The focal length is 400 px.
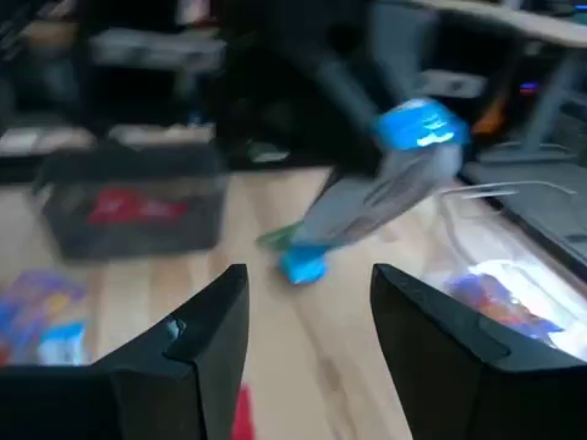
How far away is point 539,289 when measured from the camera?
0.460 m

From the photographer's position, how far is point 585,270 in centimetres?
47.6

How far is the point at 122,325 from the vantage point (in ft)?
1.174

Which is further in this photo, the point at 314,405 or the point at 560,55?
the point at 560,55

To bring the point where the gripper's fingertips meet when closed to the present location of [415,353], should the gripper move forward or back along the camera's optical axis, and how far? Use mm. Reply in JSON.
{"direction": "back", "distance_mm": 28}

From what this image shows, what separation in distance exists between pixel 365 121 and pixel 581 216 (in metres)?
2.894

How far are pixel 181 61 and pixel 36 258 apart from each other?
365 millimetres

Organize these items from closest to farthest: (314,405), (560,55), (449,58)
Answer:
1. (449,58)
2. (314,405)
3. (560,55)

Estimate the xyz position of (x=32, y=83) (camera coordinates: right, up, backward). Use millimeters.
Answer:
(-348, 182, -517)

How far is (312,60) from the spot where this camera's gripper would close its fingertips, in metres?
0.070

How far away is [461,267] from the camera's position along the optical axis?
480 millimetres

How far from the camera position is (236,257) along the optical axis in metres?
0.453

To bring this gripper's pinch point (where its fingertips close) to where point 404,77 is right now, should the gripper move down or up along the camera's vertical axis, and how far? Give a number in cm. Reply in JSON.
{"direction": "up", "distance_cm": 6.6}

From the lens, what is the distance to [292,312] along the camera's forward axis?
0.394 m

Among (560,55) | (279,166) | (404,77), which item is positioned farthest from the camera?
(560,55)

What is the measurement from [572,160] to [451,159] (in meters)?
3.766

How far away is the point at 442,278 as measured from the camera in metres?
0.460

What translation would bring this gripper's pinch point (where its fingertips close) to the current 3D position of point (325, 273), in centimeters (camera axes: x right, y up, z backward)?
(2.8, -4.1, -33.5)

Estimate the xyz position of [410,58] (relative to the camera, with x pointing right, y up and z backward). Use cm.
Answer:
(4.3, 6.0, -14.7)

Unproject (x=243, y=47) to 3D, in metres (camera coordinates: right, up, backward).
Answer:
(-0.018, 0.062, -0.141)

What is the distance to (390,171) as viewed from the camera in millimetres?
106

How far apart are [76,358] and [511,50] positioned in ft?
1.171

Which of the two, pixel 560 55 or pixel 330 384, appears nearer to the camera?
pixel 330 384

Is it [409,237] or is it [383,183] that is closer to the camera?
[383,183]

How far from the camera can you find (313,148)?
129 millimetres

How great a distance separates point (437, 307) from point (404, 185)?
0.041m

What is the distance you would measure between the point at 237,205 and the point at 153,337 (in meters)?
0.481
